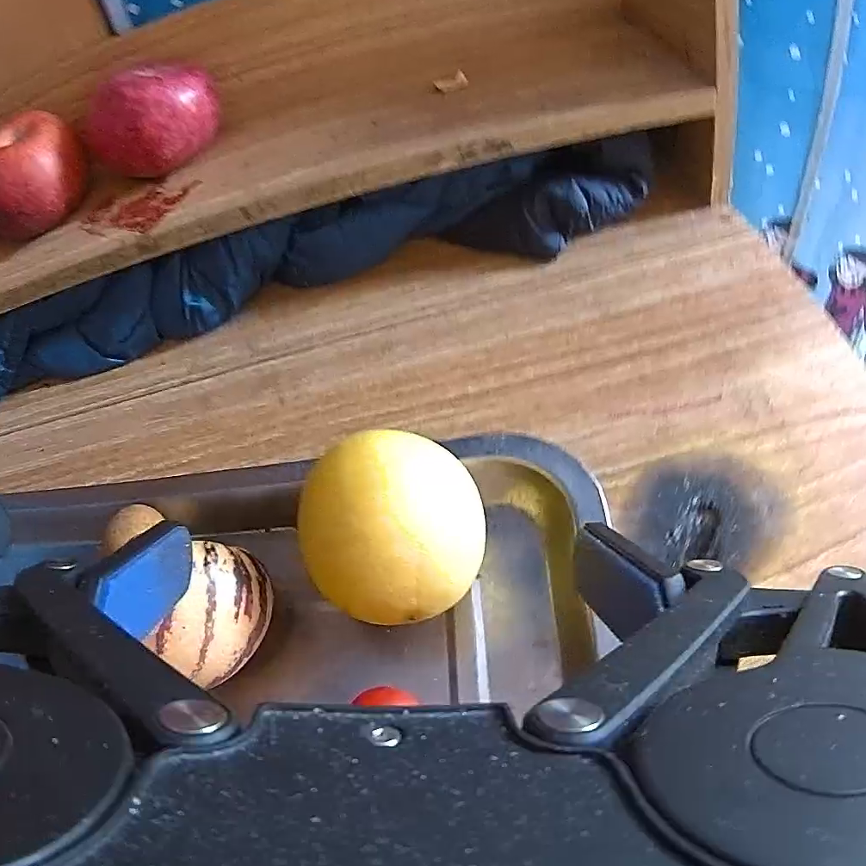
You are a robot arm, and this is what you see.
**An arm moving in from the image's right side grabs the first object it reaches horizontally. Which is it, the yellow lemon or the striped fruit at pixel (221, 618)?**
the yellow lemon

**Is a left pan the correct fix for the striped fruit at pixel (221, 618) being off-centre?**
yes

